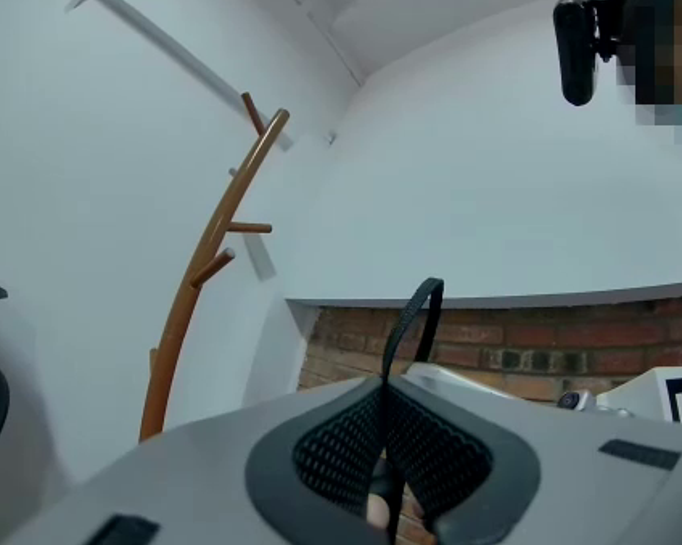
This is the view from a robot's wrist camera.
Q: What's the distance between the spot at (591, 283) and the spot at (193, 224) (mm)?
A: Around 1116 millimetres
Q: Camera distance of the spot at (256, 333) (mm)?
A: Around 852 millimetres
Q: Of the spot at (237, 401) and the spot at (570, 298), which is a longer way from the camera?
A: The spot at (237, 401)
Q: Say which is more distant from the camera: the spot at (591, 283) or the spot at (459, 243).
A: The spot at (459, 243)
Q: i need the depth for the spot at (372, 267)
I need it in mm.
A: Around 656 millimetres
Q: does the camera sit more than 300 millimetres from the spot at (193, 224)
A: Yes
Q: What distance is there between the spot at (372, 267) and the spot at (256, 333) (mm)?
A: Around 493 millimetres
